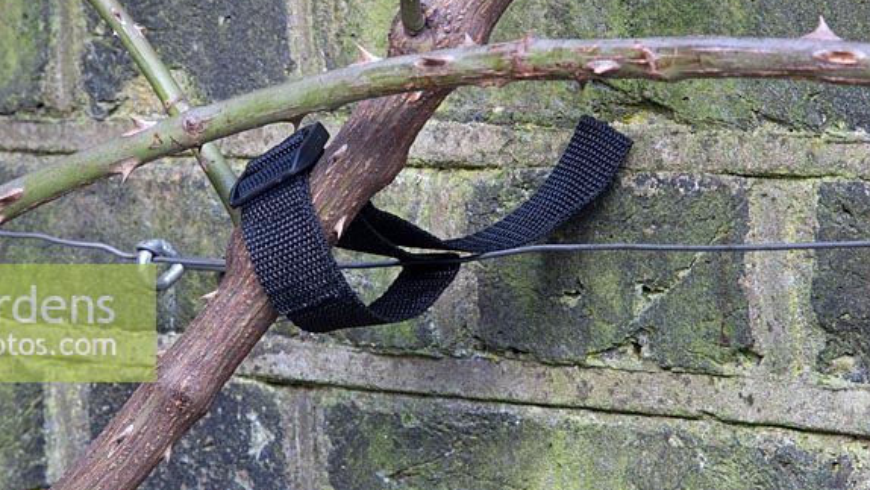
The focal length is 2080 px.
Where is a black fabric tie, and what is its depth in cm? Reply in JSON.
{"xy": [387, 232], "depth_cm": 75.6}
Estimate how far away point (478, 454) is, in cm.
83.8
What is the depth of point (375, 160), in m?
0.72
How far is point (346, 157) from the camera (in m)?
0.72
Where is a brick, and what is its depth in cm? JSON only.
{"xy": [635, 8], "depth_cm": 79.6}
